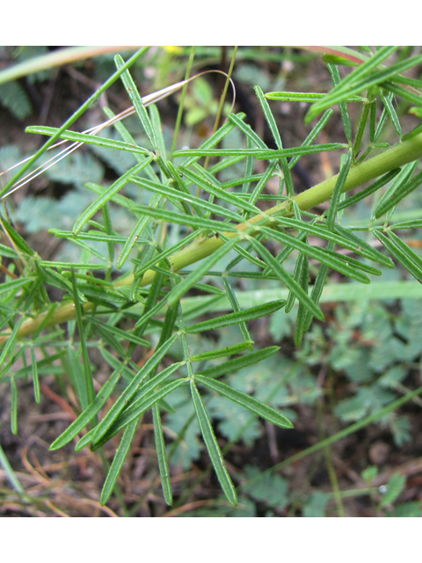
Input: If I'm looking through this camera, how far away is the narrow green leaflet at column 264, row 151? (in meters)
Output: 0.102
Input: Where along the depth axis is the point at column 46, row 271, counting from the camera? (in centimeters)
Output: 11.2
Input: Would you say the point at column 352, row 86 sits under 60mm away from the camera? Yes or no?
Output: No
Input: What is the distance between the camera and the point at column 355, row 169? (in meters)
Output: 0.098
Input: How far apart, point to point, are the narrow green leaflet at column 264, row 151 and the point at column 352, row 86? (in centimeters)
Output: 2.3
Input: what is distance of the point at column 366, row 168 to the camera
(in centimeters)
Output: 9.7
